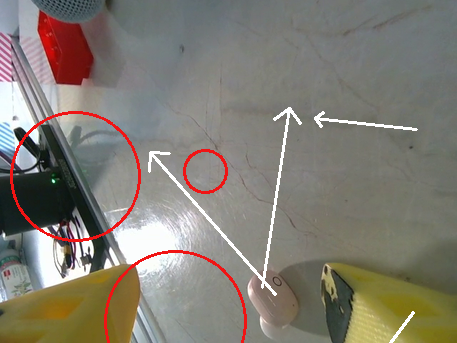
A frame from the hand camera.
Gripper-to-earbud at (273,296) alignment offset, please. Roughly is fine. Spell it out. Two centimetres right, then two centimetres down.
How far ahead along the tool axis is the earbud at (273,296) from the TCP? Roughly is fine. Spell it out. One centimetre.
